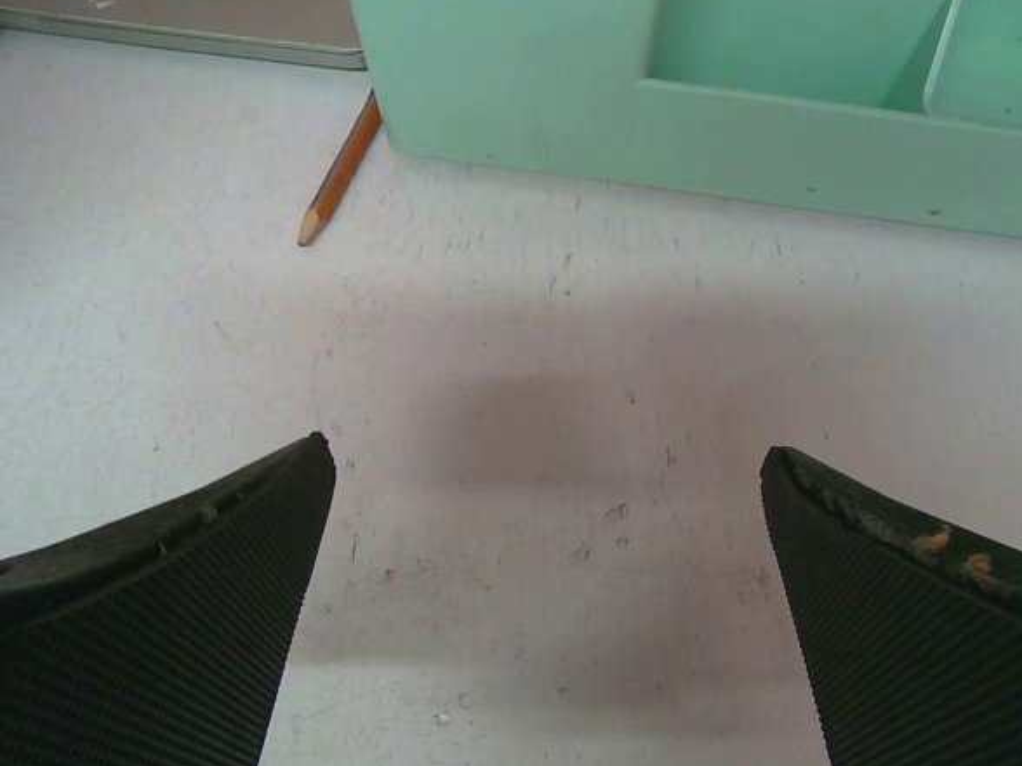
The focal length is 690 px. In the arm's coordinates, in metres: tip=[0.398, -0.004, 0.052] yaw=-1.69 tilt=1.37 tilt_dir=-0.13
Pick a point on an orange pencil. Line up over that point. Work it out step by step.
Orange pencil: at (339, 169)
Spot straight below the gripper: (543, 515)
Gap right in the picture ≈ -0.071 m
Gap up in the picture ≈ 0.115 m
Picture right, in the arm's axes = (cos(yaw), sin(yaw)) = (cos(-1.69), sin(-1.69)) = (-0.119, -0.993)
Picture up, in the arm's axes = (-sin(yaw), cos(yaw)) = (0.993, -0.119)
Move = gap right × picture right + gap up × picture up = -0.071 × (-0.119, -0.993) + 0.115 × (0.993, -0.119) = (0.123, 0.057) m
New position = tip + move = (0.398, -0.004) + (0.123, 0.057) = (0.521, 0.053) m
Distance to move = √(0.123² + 0.057²) = 0.136 m
Lined up to begin with (within 0.02 m)? 0.136 ≥ 0.02, so no
